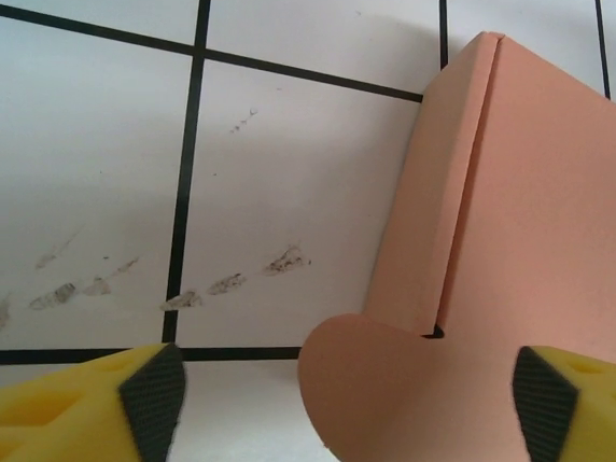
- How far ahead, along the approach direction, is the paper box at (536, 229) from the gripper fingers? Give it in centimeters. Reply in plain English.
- Along the tool axis, the paper box at (536, 229) sits beyond the tool tip by 5.0 centimeters.
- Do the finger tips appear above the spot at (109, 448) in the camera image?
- Yes.
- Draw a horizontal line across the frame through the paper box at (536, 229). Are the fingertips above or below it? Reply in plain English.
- In the frame, the fingertips are below the paper box at (536, 229).
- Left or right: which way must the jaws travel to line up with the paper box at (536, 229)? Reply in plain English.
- In this image, the paper box at (536, 229) sits on the gripper's right.
